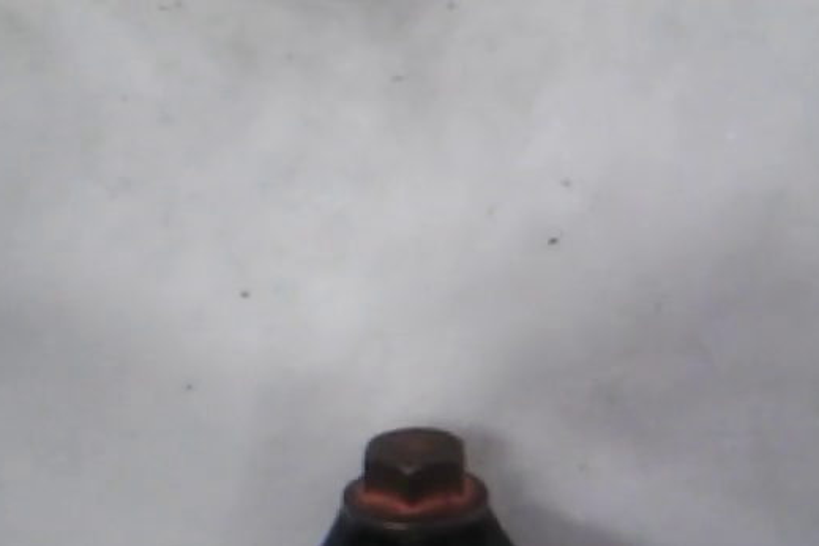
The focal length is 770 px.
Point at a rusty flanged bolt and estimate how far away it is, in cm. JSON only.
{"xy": [414, 466], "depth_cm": 9.8}
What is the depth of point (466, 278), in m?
0.11
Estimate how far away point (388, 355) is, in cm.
11.6
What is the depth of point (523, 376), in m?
0.12
